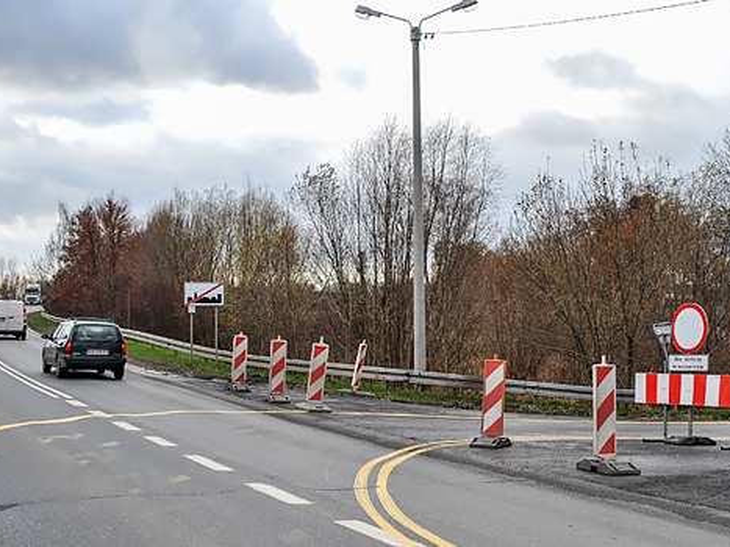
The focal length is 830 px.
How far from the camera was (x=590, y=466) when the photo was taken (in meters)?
9.50

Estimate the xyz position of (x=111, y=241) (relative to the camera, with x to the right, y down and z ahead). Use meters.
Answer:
(-22.21, -2.81, 73.39)

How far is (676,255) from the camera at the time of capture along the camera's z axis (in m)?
21.3

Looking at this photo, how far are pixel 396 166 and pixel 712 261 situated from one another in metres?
9.82

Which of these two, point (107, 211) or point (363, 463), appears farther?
point (107, 211)

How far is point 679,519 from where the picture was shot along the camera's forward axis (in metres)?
7.04

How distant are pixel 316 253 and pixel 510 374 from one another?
7552mm

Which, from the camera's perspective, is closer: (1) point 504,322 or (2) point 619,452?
(2) point 619,452

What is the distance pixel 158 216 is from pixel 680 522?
59.8 meters

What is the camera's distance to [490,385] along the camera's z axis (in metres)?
11.4

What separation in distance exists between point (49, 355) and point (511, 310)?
45.3ft

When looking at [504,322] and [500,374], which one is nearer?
[500,374]

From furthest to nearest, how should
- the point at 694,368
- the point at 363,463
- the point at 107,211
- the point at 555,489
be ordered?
the point at 107,211, the point at 694,368, the point at 363,463, the point at 555,489

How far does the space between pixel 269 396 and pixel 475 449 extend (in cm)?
778

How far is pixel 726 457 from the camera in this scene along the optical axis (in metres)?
10.9

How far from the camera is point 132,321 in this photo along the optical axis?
5368cm

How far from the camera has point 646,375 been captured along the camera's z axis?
11663mm

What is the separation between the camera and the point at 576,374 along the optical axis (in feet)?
76.2

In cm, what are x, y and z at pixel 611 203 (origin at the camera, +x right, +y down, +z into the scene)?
(642, -181, 2127)

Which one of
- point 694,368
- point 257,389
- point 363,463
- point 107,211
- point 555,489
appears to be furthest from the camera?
point 107,211

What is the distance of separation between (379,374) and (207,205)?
3264 cm

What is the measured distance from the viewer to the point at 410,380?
20.7 meters

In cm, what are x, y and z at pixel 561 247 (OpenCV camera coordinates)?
(519, -68, 2158)
